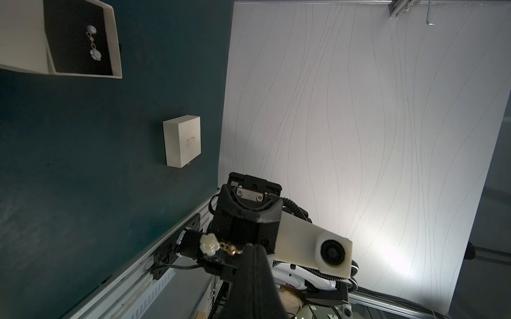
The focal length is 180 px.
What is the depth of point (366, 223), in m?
0.676
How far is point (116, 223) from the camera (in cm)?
28.5
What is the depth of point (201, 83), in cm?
47.9
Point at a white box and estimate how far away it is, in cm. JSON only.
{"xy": [181, 129], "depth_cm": 36.2}
